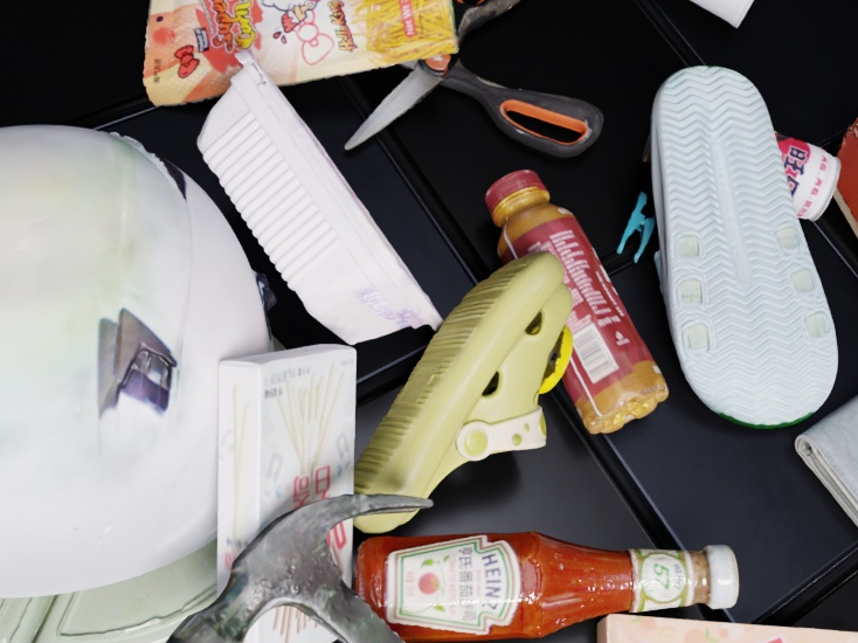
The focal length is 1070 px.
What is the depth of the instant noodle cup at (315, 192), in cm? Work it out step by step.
Edge pixels: (240, 53), (434, 328)
Physical size parallel to the image plane ≈ 20.0 cm
Size in the image = √((434 - 240)² + (328 - 53)²) = 337 px
Distance from the camera = focal length × physical size / size in the image = 1070 × 20.0 / 337 = 63.5 cm
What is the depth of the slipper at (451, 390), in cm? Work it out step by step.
Edge pixels: (557, 258), (412, 497)
Physical size parallel to the image plane ≈ 16.3 cm
Size in the image = √((557 - 412)² + (497 - 258)²) = 280 px
Distance from the camera = focal length × physical size / size in the image = 1070 × 16.3 / 280 = 62.3 cm
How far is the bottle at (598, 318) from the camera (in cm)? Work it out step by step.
Edge pixels: (502, 177), (635, 420)
Physical size parallel to the image plane ≈ 17.7 cm
Size in the image = √((635 - 502)² + (420 - 177)²) = 277 px
Distance from the camera = focal length × physical size / size in the image = 1070 × 17.7 / 277 = 68.4 cm
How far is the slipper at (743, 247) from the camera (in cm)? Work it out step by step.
Edge pixels: (672, 74), (782, 427)
Physical size parallel to the image plane ≈ 24.7 cm
Size in the image = √((782 - 672)² + (427 - 74)²) = 370 px
Distance from the camera = focal length × physical size / size in the image = 1070 × 24.7 / 370 = 71.4 cm
